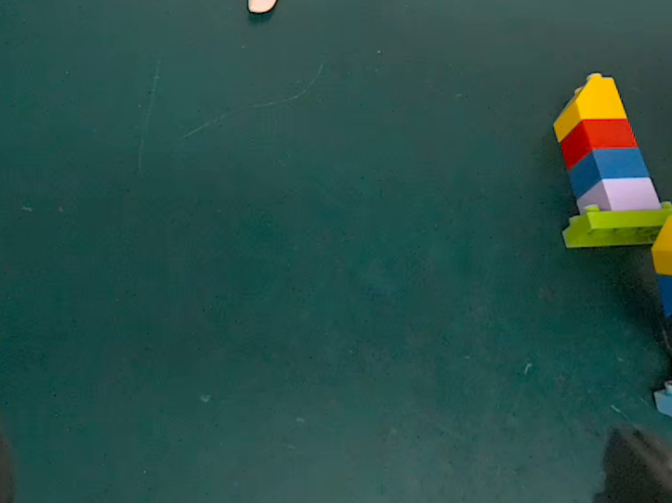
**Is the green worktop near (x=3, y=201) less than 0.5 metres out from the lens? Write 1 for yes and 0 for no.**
1

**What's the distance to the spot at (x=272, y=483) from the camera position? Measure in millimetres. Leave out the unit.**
328

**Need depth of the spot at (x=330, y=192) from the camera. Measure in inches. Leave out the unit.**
14.8

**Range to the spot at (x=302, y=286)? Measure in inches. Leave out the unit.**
14.1

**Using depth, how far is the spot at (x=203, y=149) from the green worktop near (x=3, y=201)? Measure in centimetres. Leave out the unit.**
11.5

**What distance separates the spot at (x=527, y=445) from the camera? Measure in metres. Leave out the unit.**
0.352

